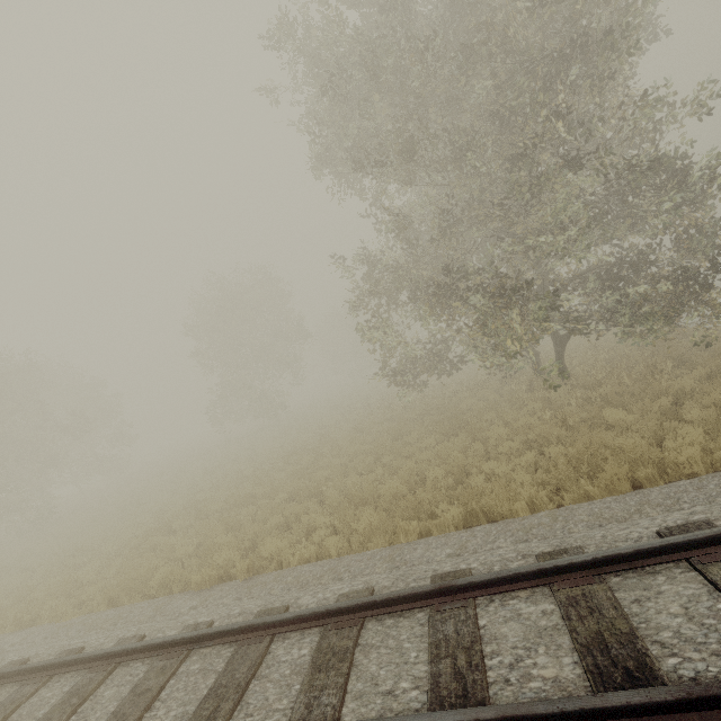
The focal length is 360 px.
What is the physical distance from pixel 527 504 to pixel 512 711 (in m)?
4.21

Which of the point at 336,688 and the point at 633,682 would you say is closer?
the point at 633,682

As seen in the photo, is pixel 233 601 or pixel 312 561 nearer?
pixel 233 601

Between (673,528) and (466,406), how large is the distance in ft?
35.0

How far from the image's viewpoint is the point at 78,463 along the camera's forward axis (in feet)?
105

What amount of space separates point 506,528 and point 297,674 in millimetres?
3532

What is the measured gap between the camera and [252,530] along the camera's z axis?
9586mm

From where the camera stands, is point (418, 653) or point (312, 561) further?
point (312, 561)

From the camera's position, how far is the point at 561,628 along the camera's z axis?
3555mm

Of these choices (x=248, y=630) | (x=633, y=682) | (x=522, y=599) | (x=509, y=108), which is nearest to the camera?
(x=633, y=682)

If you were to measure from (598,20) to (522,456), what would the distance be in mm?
9994

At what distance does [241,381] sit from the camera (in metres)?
31.3

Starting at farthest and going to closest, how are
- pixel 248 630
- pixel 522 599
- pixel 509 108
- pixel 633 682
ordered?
pixel 509 108 → pixel 248 630 → pixel 522 599 → pixel 633 682

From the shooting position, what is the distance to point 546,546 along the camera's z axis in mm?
4750

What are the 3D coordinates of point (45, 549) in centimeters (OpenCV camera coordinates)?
(-1443, 864, 1652)

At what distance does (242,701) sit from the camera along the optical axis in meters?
4.07

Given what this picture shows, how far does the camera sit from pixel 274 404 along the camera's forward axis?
105 feet

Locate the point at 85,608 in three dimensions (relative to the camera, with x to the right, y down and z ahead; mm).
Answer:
(-6912, 6234, 9047)

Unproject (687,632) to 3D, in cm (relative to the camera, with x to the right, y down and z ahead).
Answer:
(281, 234, 310)

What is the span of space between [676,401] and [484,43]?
965 centimetres

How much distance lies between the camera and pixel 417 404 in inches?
742

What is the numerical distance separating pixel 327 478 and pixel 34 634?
8128mm
